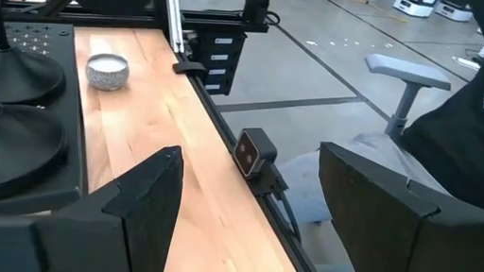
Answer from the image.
Q: Tell me how far it is between the white candle at pixel column 106, row 67 and the table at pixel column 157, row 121.
A: ~117 millimetres
Q: Determine the physical width of the white candle.
A: ~61 millimetres
